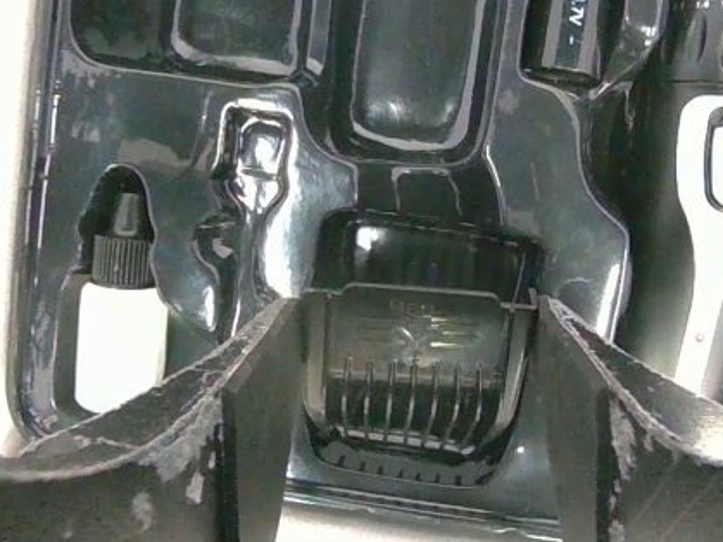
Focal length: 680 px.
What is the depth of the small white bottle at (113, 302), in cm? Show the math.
Physical size ≈ 2.0 cm
Endpoints: (80, 301), (163, 305)
Size in pixels = √((163 - 80)² + (305 - 301)²) = 83 px
Depth = focal length · physical size / size in pixels = 680 · 2.0 / 83 = 16.4 cm
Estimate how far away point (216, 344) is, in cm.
16.1
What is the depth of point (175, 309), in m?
0.160
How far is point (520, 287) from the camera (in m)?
0.158
